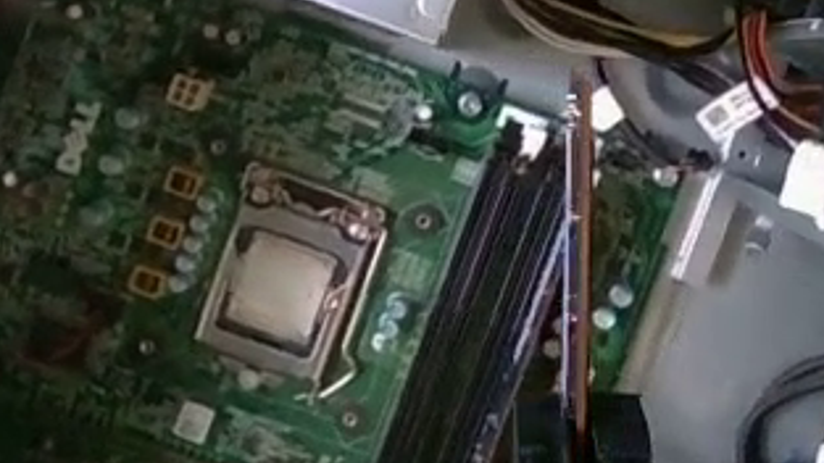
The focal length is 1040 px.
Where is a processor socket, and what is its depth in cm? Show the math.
Position in the image: (285, 301)
Endpoints: (261, 366), (321, 186)
Size in the image = sqrt((321 - 261)^2 + (366 - 186)^2) = 190 px
True size ≈ 6.6 cm
Depth = focal length * true size / size in the image = 1040 * 6.6 / 190 = 36.1 cm
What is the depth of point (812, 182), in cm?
25.9
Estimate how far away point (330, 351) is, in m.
0.36
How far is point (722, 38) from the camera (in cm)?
34.9
